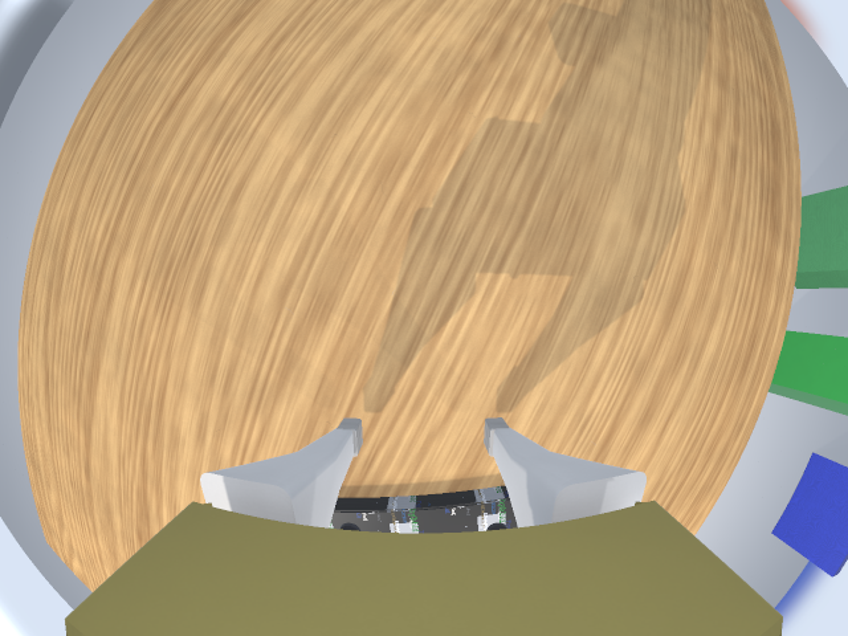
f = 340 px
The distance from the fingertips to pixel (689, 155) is 0.260 meters.
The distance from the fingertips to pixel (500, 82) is 0.209 meters.
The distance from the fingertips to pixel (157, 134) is 0.284 meters.
